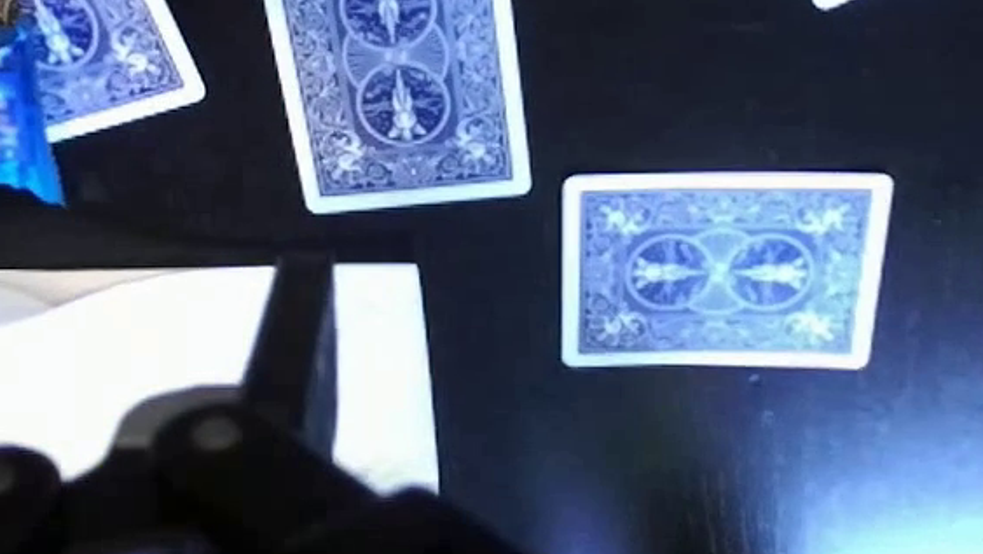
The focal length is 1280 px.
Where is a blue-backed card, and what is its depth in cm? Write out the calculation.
Position in the image: (721, 263)
Opposite edges: (564, 270), (880, 270)
Size in pixels = 880 - 564 = 316 px
Physical size ≈ 9.0 cm
Depth = focal length · physical size / size in pixels = 1280 · 9.0 / 316 = 36.5 cm
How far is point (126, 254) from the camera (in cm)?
38.1
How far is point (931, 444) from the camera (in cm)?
39.3
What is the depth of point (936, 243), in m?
0.36
